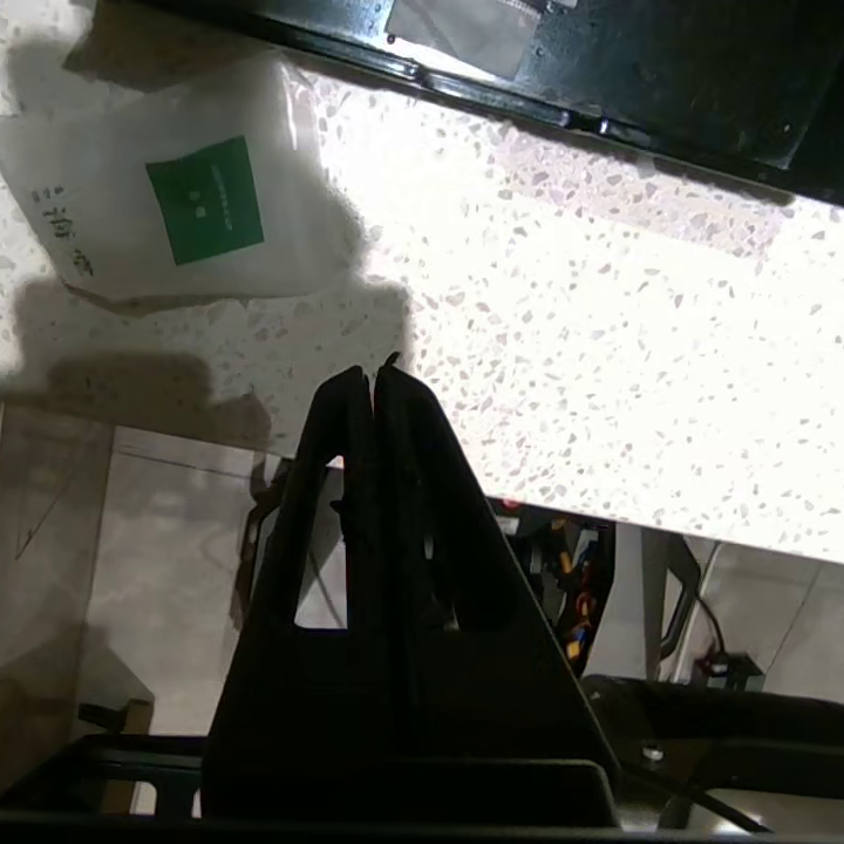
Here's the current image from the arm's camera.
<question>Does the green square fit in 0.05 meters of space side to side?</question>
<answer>Yes</answer>
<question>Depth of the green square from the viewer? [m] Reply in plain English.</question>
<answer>Roughly 0.201 meters.</answer>
